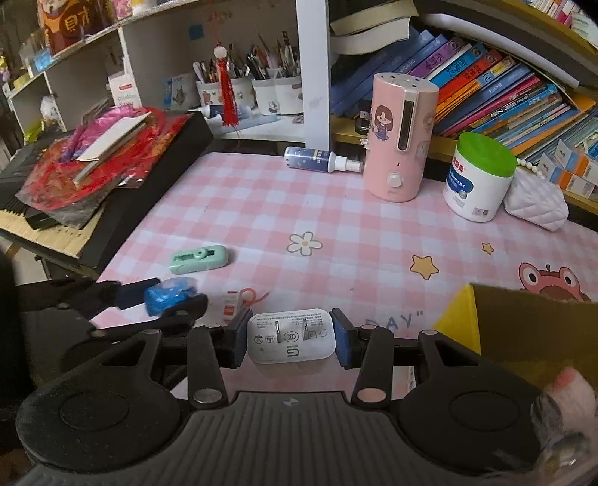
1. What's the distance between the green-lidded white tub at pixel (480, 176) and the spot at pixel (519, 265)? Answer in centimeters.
That's roughly 13.2 cm.
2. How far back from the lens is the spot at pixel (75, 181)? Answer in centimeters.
Estimated at 36.4 cm.
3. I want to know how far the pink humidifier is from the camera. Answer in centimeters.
Around 29.4 cm.
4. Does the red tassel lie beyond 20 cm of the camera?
yes
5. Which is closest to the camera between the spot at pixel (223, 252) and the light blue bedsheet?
There isn't a light blue bedsheet in this view.
